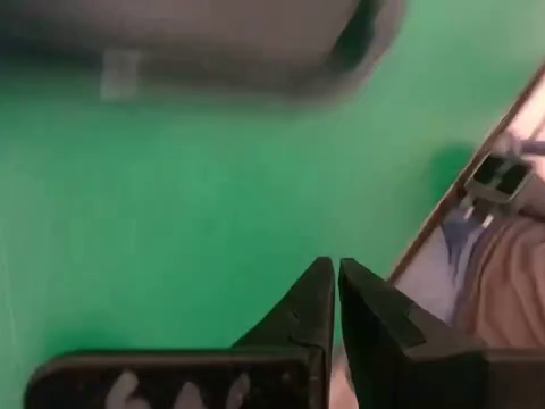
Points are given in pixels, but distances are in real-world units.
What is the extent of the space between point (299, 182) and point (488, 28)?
22.2 centimetres

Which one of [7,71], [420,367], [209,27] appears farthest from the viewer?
[209,27]

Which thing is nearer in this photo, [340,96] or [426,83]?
[340,96]

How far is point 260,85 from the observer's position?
0.683ft

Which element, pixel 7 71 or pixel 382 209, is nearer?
pixel 7 71

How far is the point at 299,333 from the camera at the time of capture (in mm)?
62

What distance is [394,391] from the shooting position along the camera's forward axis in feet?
0.191

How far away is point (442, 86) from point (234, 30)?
196mm

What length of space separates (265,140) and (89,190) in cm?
9.9

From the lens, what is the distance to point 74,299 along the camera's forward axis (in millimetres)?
203

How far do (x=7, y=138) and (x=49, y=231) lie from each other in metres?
0.046

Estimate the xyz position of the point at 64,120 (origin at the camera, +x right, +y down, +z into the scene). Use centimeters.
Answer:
(-9.0, -3.6, 16.7)

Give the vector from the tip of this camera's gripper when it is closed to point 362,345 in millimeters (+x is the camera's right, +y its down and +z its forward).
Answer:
(0, 10, -32)

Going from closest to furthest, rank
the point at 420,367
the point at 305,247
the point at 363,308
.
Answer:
the point at 420,367
the point at 363,308
the point at 305,247

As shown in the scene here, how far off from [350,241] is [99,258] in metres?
0.192

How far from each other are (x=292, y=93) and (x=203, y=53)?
0.196ft

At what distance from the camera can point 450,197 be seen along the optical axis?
37.1cm

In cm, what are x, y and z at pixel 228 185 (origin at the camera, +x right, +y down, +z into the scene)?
(-2.6, -1.1, 22.5)

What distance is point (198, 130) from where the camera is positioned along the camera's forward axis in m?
0.201

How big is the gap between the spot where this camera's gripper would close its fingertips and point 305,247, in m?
0.176

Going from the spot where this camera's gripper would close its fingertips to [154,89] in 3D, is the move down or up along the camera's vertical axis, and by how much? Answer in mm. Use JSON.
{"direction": "up", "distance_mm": 75}

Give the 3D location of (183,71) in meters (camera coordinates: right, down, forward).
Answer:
(-0.043, -0.065, 0.183)

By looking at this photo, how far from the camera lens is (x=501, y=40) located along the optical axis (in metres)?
0.317

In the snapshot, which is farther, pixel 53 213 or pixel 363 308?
pixel 53 213

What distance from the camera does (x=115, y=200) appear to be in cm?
19.3

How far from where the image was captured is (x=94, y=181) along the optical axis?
184mm

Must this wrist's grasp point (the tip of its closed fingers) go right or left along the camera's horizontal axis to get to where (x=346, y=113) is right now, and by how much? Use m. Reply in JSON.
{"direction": "right", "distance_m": 0.033}
